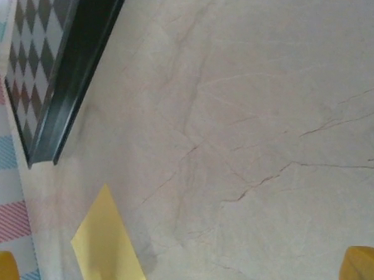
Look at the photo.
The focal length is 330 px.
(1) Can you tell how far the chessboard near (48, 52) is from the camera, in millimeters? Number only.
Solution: 365
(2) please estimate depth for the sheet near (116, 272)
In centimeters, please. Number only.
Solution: 39.0
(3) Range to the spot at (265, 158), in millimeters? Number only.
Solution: 203
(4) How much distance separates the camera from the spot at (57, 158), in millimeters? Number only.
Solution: 504
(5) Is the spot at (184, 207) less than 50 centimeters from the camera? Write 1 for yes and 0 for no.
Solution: 1
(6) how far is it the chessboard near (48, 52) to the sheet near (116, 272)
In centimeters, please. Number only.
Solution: 27.2
